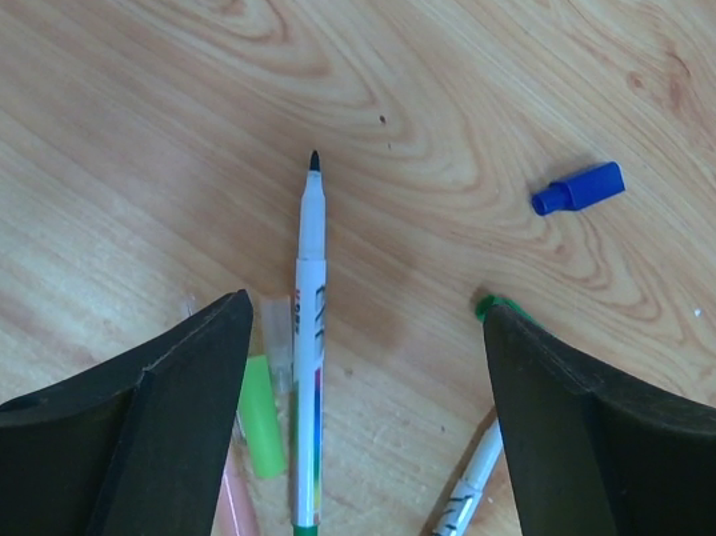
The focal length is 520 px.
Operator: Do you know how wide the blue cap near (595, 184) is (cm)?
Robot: About 1.2 cm
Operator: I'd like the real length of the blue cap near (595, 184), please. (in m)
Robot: About 0.035 m
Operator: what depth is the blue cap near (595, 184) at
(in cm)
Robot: About 19.1 cm
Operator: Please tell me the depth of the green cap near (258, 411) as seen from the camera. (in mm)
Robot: About 170 mm
